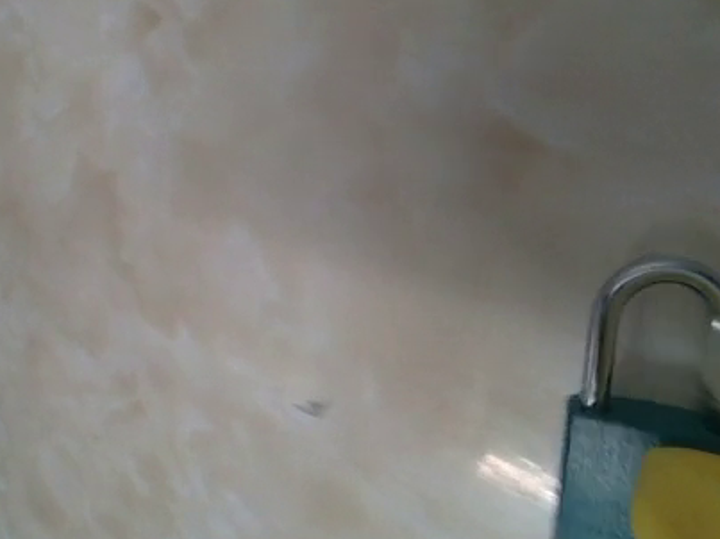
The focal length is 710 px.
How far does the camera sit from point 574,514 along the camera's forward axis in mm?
122

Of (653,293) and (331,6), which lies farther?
(331,6)

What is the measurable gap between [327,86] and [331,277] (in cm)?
4.1

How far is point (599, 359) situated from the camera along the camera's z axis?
0.399 feet

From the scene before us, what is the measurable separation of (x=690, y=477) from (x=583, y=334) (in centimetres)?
3.8

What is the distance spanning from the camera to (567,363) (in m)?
0.127

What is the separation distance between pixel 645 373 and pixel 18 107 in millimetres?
200

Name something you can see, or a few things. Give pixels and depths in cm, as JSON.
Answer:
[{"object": "padlock", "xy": [622, 470], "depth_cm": 11.5}]

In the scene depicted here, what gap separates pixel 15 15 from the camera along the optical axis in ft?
0.709

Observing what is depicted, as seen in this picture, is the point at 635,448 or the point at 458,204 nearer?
the point at 635,448

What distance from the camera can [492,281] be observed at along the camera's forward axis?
13.2 centimetres

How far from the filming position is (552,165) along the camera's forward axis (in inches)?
4.86

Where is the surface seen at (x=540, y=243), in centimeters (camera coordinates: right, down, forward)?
(3.1, -0.5, 12.6)

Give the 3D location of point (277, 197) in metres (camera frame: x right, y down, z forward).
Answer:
(-0.019, -0.017, 0.160)

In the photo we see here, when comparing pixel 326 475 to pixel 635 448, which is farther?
pixel 326 475

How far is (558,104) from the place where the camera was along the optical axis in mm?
122

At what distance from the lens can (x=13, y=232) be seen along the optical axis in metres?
0.228

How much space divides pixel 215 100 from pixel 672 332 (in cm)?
11.1
